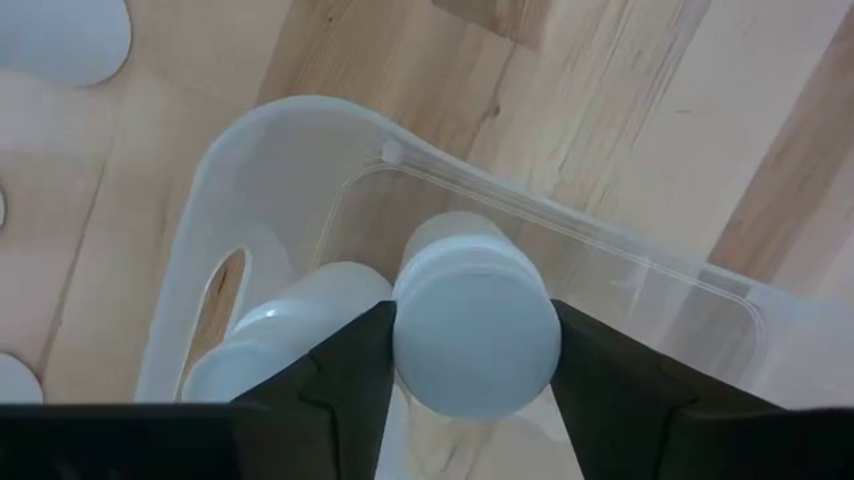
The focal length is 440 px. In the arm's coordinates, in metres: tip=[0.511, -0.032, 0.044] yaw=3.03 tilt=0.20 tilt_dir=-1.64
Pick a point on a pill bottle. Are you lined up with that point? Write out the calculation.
Pill bottle: at (475, 327)
Where the gripper would land: (468, 318)
Error right in the picture ~ 0.001 m
Error up in the picture ~ 0.004 m
Picture right, in the arm's axes = (cos(yaw), sin(yaw)) = (cos(3.03), sin(3.03)) = (-0.994, 0.111)
Picture up, in the arm's axes = (-sin(yaw), cos(yaw)) = (-0.111, -0.994)
Move = error right * picture right + error up * picture up = 0.001 * (-0.994, 0.111) + 0.004 * (-0.111, -0.994) = (-0.001, -0.004) m
Goal = tip + move = (0.511, -0.032) + (-0.001, -0.004) = (0.510, -0.036) m
Length of the move = sqrt((-0.001)**2 + (-0.004)**2) = 0.004 m
Lined up (within 0.02 m)? 0.004 < 0.02, so yes
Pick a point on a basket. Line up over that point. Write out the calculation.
Basket: at (267, 174)
Where the gripper would land: (468, 318)
Error right in the picture ~ -0.069 m
Error up in the picture ~ 0.037 m
Picture right, in the arm's axes = (cos(yaw), sin(yaw)) = (cos(3.03), sin(3.03)) = (-0.994, 0.111)
Picture up, in the arm's axes = (-sin(yaw), cos(yaw)) = (-0.111, -0.994)
Move = error right * picture right + error up * picture up = -0.069 * (-0.994, 0.111) + 0.037 * (-0.111, -0.994) = (0.064, -0.044) m
Goal = tip + move = (0.511, -0.032) + (0.064, -0.044) = (0.575, -0.076) m
Length of the move = sqrt(0.064**2 + (-0.044)**2) = 0.078 m
Lined up already (within 0.02 m)? 0.078 >= 0.02, so no
